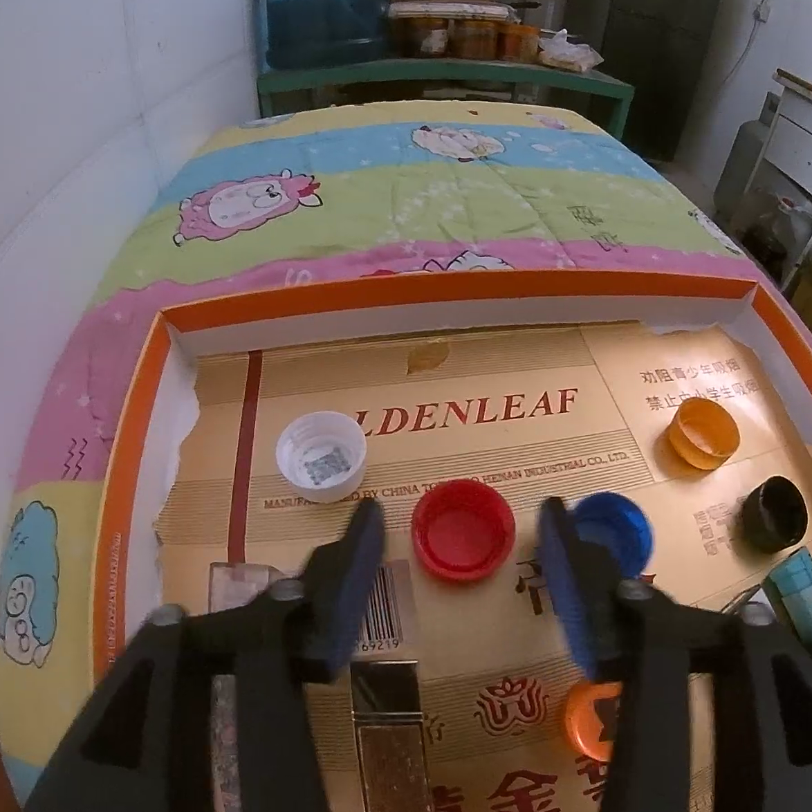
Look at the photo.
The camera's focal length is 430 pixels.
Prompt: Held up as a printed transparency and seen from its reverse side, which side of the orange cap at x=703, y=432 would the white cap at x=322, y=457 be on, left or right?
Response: Right.

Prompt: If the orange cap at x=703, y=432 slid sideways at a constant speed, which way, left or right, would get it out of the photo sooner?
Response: Right.

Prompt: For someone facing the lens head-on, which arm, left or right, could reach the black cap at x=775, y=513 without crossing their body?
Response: Left.

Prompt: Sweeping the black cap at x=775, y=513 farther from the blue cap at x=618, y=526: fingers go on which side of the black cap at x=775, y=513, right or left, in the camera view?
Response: Left.

